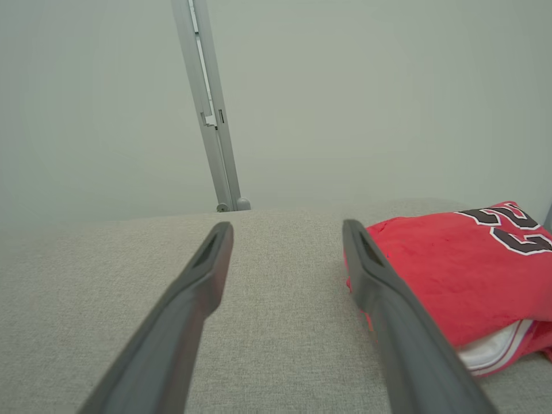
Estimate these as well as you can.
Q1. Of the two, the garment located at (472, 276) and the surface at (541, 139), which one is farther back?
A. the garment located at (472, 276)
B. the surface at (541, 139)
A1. B.

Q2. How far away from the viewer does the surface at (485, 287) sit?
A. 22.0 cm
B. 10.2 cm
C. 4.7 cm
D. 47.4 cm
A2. A.

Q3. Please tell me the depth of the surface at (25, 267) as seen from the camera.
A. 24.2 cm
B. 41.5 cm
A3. B.

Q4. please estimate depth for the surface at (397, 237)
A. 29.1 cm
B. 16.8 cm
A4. A.

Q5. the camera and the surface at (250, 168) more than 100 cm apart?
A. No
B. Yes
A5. A.

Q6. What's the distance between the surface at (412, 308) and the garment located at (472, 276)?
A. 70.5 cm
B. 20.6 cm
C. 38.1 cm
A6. B.

